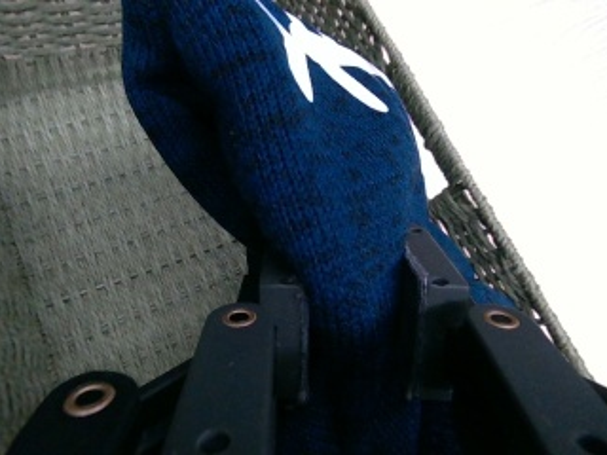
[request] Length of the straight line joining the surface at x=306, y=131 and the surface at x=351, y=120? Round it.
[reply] 2 cm
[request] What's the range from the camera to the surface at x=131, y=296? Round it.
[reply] 28 cm
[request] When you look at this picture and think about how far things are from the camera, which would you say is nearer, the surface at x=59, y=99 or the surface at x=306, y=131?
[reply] the surface at x=306, y=131
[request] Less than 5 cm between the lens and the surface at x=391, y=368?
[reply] no
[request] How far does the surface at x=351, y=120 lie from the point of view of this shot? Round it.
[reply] 10 cm
